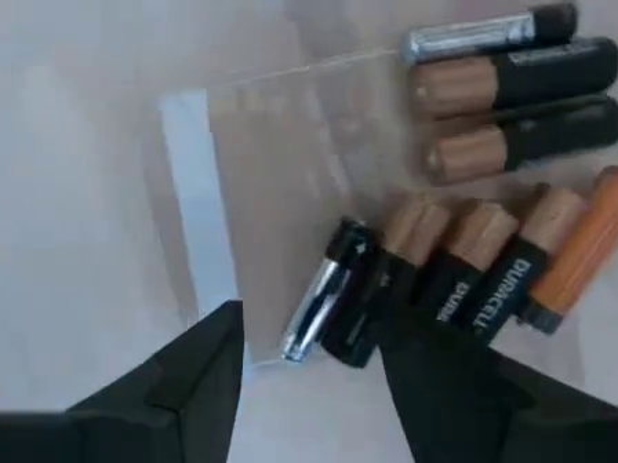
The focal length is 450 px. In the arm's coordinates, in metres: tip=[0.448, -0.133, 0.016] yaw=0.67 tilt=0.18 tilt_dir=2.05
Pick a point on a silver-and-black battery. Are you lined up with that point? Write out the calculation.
Silver-and-black battery: pixel (326, 298)
Spot straight below the gripper: (310, 304)
Gap right in the picture ≈ 0.004 m
Gap up in the picture ≈ 0.002 m
Picture right, in the arm's axes = (cos(yaw), sin(yaw)) = (cos(0.67), sin(0.67)) = (0.784, 0.621)
Picture up, in the arm's axes = (-sin(yaw), cos(yaw)) = (-0.621, 0.784)
Move = gap right × picture right + gap up × picture up = 0.004 × (0.784, 0.621) + 0.002 × (-0.621, 0.784) = (0.002, 0.004) m
Goal = tip + move = (0.448, -0.133) + (0.002, 0.004) = (0.450, -0.129) m
Distance to move = √(0.002² + 0.004²) = 0.004 m
Lined up (within 0.02 m)? 0.004 < 0.02, so yes
